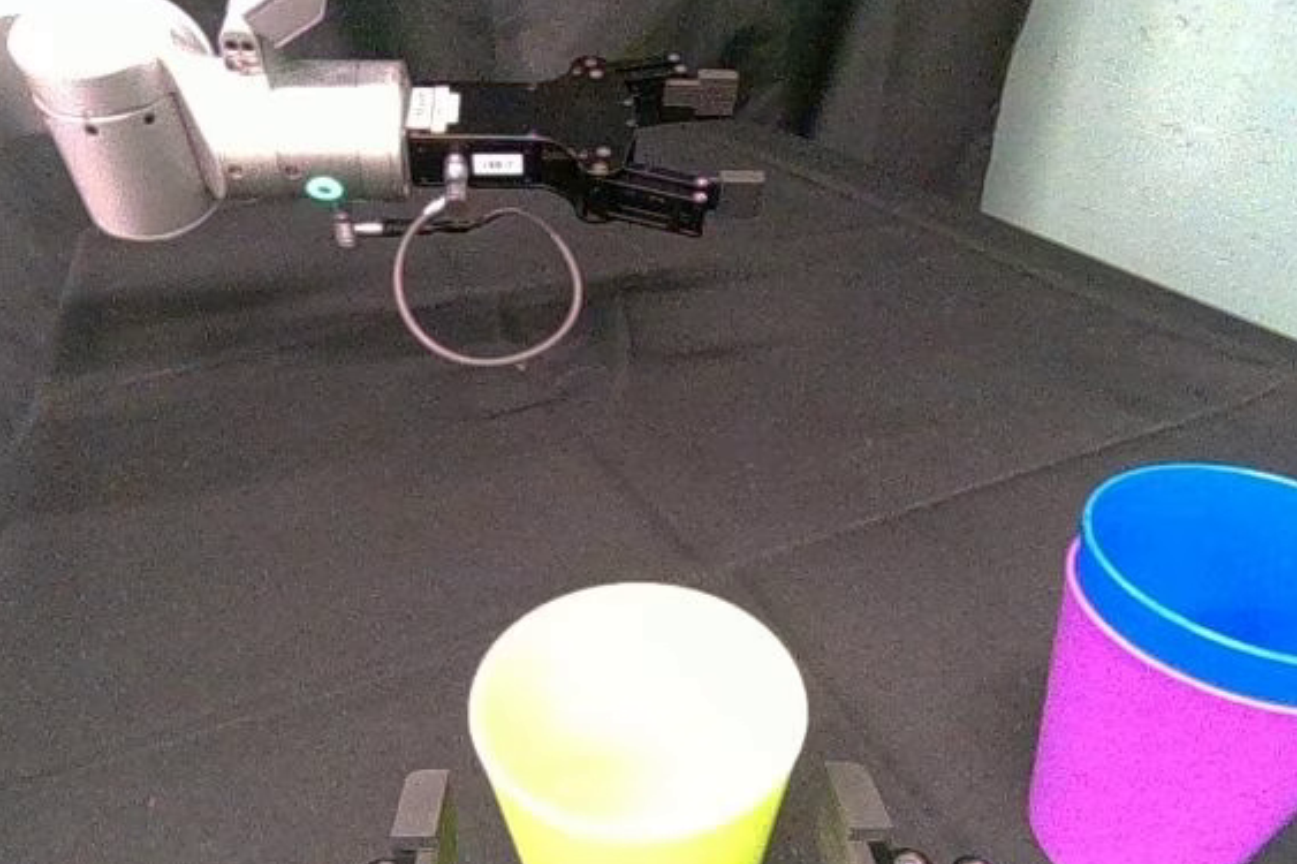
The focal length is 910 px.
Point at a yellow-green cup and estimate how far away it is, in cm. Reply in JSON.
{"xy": [639, 713], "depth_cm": 20.3}
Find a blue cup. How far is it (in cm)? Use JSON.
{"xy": [1192, 561], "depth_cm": 21.6}
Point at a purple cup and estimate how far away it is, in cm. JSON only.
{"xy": [1164, 779], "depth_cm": 18.5}
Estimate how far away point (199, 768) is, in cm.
26.8
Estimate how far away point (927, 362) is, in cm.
44.7
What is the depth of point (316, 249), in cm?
62.6
